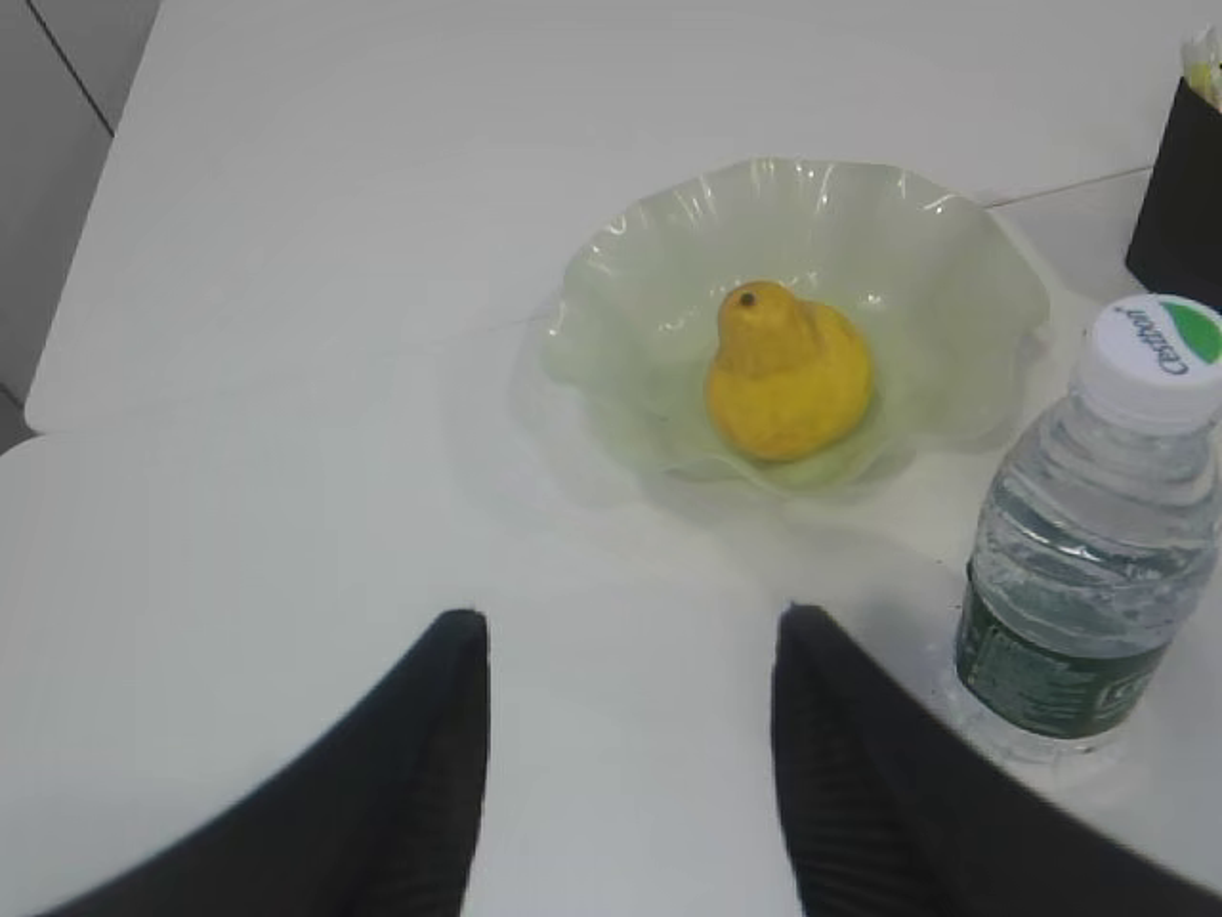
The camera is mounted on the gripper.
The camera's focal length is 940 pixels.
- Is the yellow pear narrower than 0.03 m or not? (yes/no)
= no
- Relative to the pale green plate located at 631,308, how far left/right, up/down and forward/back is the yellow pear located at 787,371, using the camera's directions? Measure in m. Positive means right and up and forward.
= (0.06, -0.04, -0.09)
